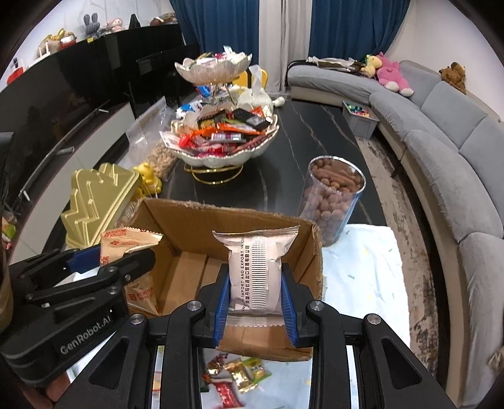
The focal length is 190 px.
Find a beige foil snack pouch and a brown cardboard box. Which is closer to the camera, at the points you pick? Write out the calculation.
Beige foil snack pouch: pixel (256, 252), depth ~ 10.5 cm
Brown cardboard box: pixel (189, 256), depth ~ 33.3 cm
Comparison: 10.5 < 33.3
Closer: beige foil snack pouch
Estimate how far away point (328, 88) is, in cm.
130.4
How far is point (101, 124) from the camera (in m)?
0.930
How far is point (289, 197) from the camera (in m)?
0.432
